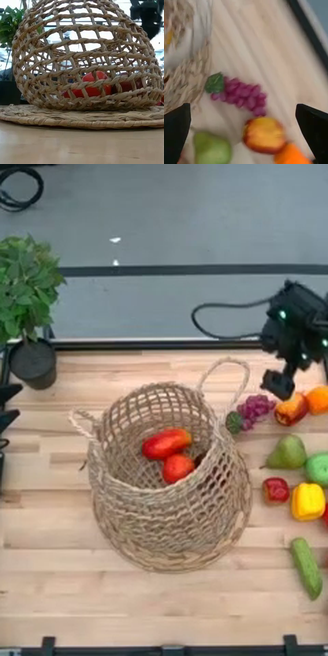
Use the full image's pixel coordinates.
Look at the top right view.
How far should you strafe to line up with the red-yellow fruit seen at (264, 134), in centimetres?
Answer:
5.2 cm right, roughly.
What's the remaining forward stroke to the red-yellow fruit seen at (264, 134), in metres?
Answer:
0.136 m along the approach axis.
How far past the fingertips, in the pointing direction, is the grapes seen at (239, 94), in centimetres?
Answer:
18.4 cm forward.
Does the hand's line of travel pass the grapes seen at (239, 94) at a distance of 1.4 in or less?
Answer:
no
